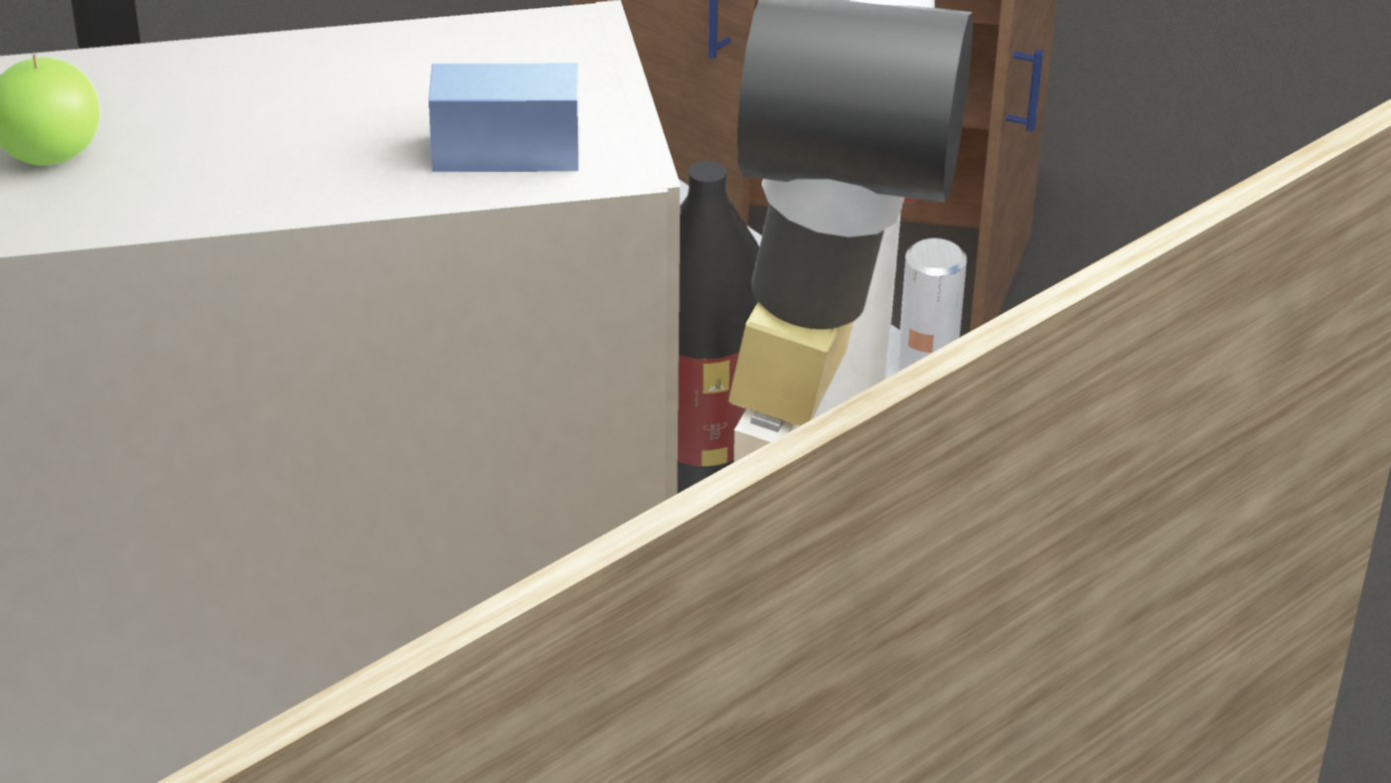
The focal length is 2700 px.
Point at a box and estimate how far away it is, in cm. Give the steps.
Location: (504, 117)
Endpoints: (429, 117), (578, 117)
Span in the image = 578 − 429 = 149 px
Physical span ≈ 9.5 cm
Distance = focal length × physical span ÷ span in the image = 2700 × 9.5 ÷ 149 = 172.1 cm
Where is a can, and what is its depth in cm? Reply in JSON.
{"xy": [931, 299], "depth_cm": 235.8}
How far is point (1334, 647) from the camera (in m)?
2.19
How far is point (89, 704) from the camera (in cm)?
192.3
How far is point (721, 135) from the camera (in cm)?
345.0
